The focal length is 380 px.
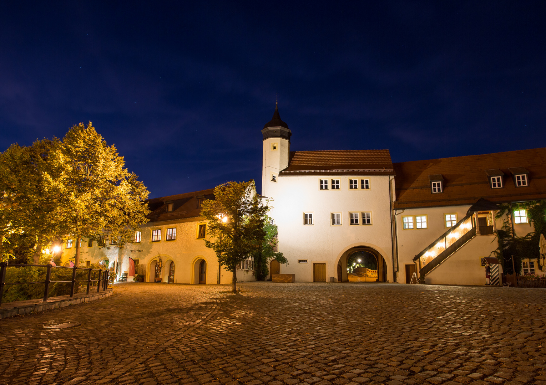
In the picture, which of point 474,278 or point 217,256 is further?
point 474,278

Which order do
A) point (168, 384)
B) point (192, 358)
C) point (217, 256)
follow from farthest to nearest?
point (217, 256)
point (192, 358)
point (168, 384)

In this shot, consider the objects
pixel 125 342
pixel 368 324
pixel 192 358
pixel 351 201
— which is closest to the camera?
pixel 192 358

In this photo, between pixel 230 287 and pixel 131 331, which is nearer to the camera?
pixel 131 331

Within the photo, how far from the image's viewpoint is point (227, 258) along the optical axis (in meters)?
18.9

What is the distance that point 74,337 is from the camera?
679 cm

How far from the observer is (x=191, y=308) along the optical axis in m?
11.6

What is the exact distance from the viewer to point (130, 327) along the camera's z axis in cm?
799

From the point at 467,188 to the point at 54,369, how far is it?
106 feet

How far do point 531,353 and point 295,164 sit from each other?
104ft

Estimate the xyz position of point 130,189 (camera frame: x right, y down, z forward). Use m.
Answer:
(-9.84, -0.18, 26.03)

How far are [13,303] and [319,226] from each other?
25.9 metres

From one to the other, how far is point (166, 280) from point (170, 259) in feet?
6.24

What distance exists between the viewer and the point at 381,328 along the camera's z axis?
297 inches

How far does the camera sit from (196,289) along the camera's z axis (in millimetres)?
20875

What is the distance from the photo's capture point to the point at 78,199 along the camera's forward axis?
22203 mm

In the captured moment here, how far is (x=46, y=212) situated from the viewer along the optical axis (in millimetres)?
21938

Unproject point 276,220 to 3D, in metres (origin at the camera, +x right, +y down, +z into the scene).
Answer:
(0.34, 2.54, 34.16)

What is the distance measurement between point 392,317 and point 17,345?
750 cm

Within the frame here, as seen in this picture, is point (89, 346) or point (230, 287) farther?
point (230, 287)

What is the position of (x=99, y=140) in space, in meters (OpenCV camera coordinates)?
(-11.42, -3.42, 24.83)

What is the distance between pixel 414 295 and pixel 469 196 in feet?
62.2

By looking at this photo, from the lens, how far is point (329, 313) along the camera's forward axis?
9859 millimetres
